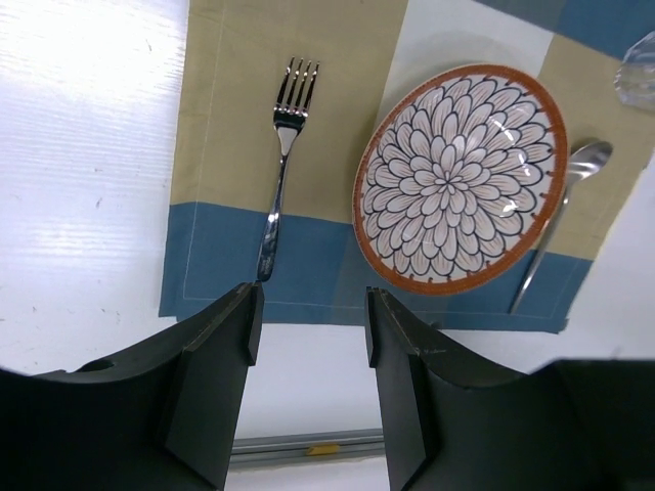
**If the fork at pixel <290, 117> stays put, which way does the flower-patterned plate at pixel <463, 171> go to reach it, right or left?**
left

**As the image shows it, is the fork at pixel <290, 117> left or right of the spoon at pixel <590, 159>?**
left

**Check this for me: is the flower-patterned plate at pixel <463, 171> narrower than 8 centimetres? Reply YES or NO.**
NO

